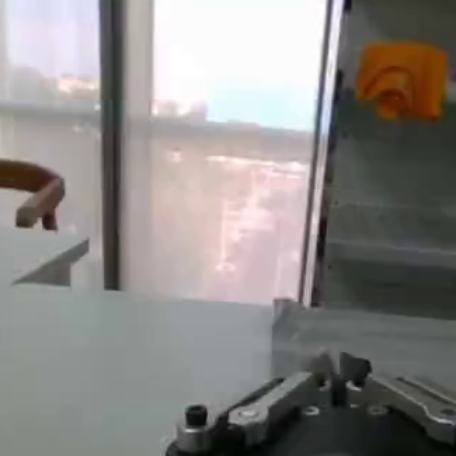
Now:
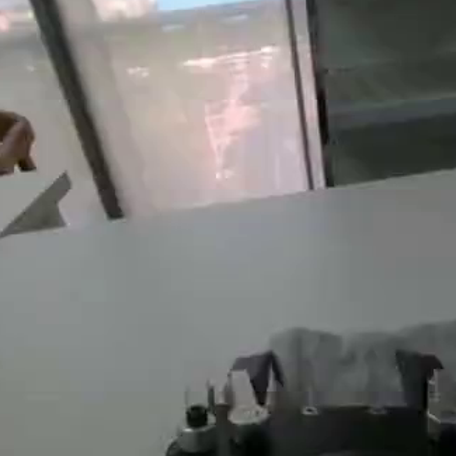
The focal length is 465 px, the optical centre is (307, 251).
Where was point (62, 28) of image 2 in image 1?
[120, 111]
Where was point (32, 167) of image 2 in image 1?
[55, 225]
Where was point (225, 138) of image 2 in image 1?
[235, 233]
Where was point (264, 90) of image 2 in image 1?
[279, 203]
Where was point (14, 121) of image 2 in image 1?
[51, 177]
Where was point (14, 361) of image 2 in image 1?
[9, 393]
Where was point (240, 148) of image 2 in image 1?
[244, 248]
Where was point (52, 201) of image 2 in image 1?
[68, 261]
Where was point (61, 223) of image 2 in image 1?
[68, 283]
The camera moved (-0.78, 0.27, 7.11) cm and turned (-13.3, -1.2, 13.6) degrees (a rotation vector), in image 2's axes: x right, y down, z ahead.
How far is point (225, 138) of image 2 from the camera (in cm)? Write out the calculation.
In image 1: (235, 233)
Lens distortion: small
Corrected for the turn = (235, 233) rotated by (13.3, 1.2, -13.6) degrees = (227, 140)
Parallax in x = 227 − 225 = 2 px, too small to triangulate
Estimated depth ≈ 151.4 cm
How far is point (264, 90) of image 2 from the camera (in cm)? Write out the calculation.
In image 1: (279, 203)
Lens distortion: small
Corrected for the turn = (279, 203) rotated by (13.3, 1.2, -13.6) degrees = (263, 98)
Parallax in y = 98 − 90 = 8 px, too small to triangulate
Estimated depth ≈ 144.0 cm
